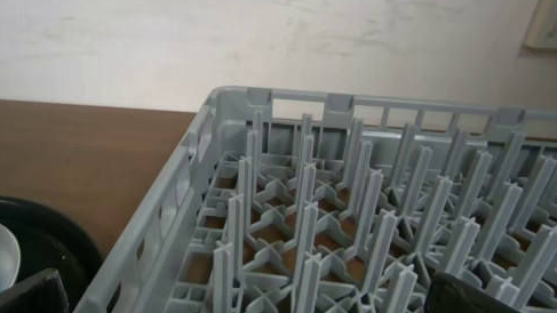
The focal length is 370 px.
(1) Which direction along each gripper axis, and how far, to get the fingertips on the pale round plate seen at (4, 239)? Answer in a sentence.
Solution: You'd move 20.3cm to the left, 12.5cm down and 18.2cm forward.
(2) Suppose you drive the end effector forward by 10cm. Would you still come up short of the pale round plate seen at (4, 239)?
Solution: yep
